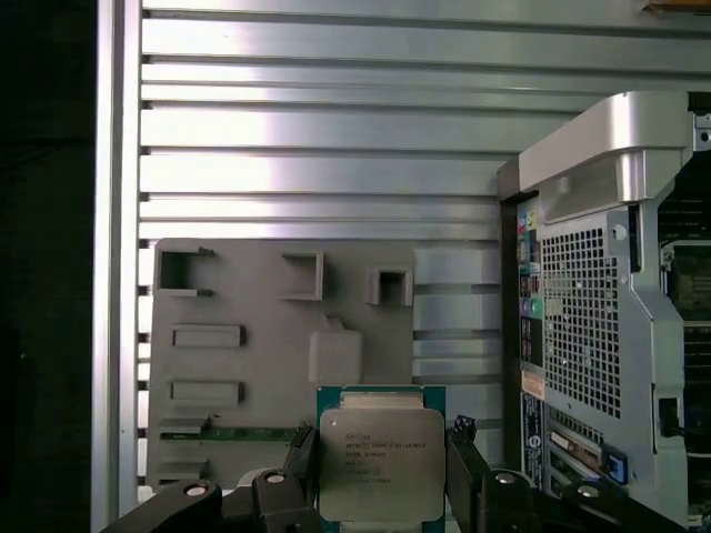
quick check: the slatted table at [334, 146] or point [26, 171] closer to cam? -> slatted table at [334, 146]
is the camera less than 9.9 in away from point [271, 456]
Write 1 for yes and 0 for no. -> 0
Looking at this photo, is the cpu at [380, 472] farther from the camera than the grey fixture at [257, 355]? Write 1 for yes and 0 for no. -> 0
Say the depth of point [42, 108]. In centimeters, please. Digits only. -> 116.9
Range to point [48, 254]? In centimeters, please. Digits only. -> 116.3
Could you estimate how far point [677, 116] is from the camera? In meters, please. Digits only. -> 0.224
